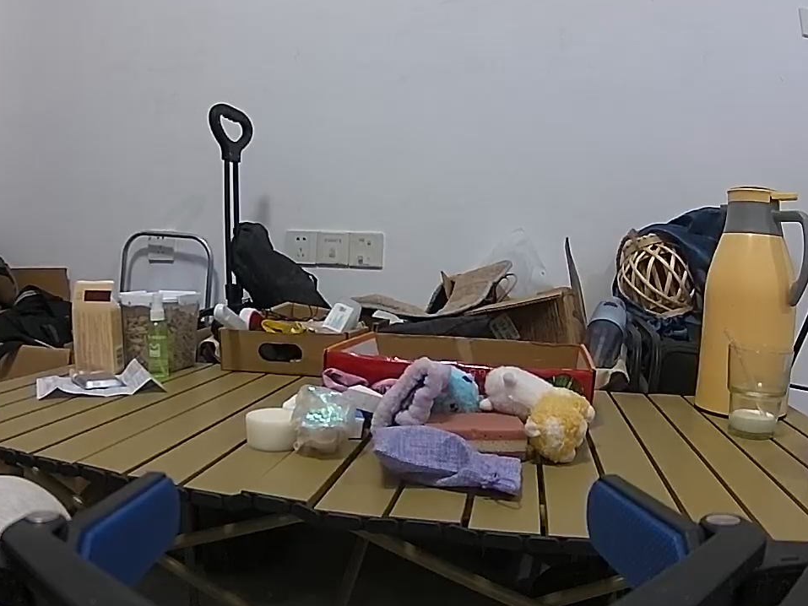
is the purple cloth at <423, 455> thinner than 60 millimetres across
Yes.

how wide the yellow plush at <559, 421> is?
57 millimetres.

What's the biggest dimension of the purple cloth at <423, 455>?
126 millimetres.

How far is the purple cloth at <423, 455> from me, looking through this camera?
516 millimetres.

